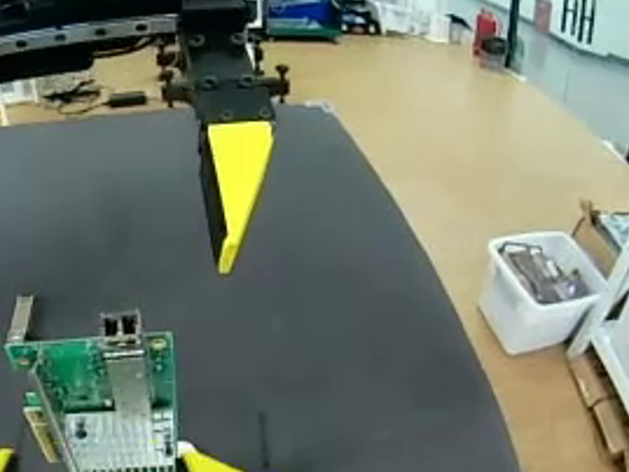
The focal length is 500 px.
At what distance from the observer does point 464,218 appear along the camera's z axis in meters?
1.922

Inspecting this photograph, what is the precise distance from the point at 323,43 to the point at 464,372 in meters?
3.637

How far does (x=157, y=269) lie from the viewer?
412 millimetres

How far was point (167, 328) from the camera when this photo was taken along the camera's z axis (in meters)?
0.361

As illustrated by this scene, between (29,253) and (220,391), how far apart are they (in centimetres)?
24.1

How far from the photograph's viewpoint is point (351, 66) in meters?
3.213

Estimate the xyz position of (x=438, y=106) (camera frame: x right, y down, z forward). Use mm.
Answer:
(778, -745, 2815)

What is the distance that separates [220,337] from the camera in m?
0.361

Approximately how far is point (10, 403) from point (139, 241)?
19.9cm

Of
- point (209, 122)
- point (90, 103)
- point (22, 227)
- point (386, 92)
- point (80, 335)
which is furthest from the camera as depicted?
point (386, 92)

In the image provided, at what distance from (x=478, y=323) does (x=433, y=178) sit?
81.3 cm

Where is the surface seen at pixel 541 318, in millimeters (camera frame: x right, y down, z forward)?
(683, 208, 1323)

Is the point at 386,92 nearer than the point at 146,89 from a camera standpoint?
No

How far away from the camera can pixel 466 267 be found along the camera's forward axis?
66.34 inches

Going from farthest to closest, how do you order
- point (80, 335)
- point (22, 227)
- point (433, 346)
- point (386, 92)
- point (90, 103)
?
point (386, 92)
point (90, 103)
point (22, 227)
point (433, 346)
point (80, 335)

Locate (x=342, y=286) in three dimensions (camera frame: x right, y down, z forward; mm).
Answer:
(25, 41, 421)

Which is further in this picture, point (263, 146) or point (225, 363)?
point (225, 363)

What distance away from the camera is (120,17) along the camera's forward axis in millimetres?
155

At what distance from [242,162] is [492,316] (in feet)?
4.845

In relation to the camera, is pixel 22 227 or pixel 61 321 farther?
pixel 22 227

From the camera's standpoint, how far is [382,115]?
259.5 cm

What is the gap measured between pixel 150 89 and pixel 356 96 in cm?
116.0

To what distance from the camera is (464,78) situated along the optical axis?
3.335 m
